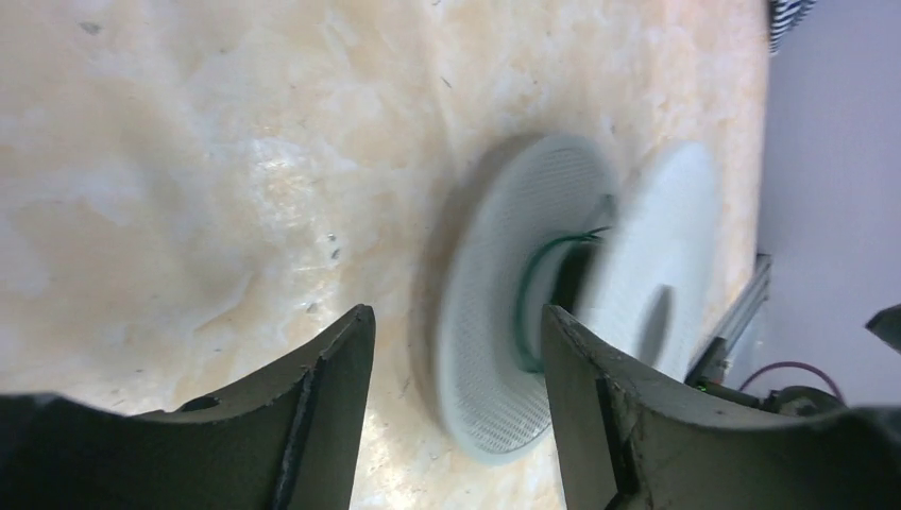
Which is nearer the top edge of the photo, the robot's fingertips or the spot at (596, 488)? The robot's fingertips
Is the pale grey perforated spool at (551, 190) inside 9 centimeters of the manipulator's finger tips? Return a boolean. False
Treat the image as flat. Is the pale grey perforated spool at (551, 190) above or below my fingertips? Above
